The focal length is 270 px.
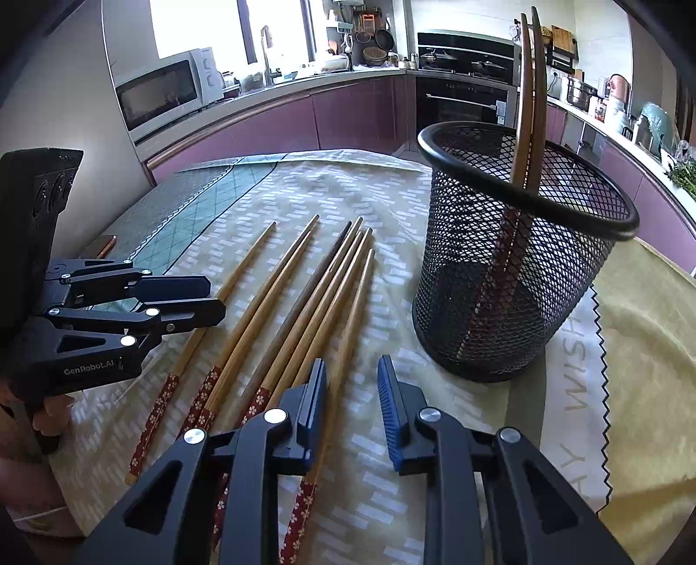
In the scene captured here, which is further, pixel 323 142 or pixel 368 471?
pixel 323 142

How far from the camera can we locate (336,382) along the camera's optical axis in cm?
12.4

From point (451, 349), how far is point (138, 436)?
0.606 feet

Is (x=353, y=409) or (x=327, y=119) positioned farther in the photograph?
(x=327, y=119)

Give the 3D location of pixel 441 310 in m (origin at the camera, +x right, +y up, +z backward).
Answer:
(0.039, -0.004, -0.109)

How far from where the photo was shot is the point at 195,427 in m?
0.11

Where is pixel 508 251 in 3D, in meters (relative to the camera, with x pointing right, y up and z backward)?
(0.047, 0.015, -0.068)

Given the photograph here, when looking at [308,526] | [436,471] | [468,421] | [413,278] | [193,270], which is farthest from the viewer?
[193,270]

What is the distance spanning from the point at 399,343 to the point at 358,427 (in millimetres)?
48

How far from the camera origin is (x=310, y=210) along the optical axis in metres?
0.23

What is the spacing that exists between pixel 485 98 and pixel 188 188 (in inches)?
86.67

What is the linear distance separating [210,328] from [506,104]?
2340mm

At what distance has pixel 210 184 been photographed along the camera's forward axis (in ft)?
1.01

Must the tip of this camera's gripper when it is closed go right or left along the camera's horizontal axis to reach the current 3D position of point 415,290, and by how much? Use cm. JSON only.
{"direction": "right", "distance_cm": 3.9}

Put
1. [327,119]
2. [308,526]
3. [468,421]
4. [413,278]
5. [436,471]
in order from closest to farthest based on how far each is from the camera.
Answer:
[436,471] → [308,526] → [468,421] → [413,278] → [327,119]

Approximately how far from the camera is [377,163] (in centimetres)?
26.2

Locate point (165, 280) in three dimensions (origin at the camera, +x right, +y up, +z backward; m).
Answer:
(-0.121, 0.013, -0.146)

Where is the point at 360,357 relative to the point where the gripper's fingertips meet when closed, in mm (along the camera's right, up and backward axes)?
(5, 8, -5)

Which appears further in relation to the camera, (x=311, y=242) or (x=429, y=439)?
(x=311, y=242)

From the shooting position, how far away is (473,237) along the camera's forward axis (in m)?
0.07

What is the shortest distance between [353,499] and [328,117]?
1.29 meters

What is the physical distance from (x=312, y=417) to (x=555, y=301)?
0.306ft

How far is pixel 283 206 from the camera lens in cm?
23.6

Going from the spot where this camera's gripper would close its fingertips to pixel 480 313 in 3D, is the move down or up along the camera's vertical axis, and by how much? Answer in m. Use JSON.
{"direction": "up", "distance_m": 0.032}

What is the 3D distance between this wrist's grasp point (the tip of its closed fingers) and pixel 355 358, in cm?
0.9

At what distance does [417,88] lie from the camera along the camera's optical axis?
160.0cm

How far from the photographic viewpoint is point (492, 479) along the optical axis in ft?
0.19
